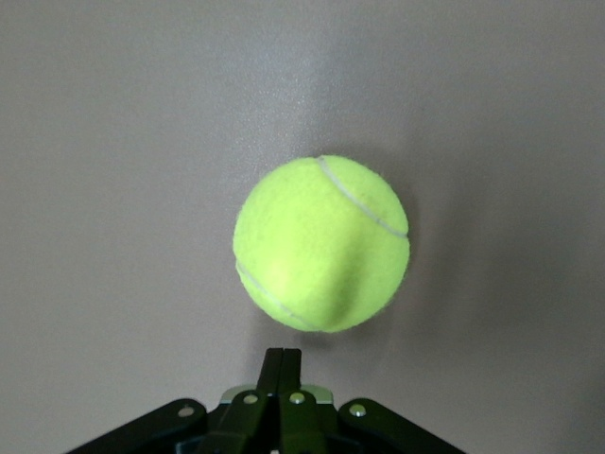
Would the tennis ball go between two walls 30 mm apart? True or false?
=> false
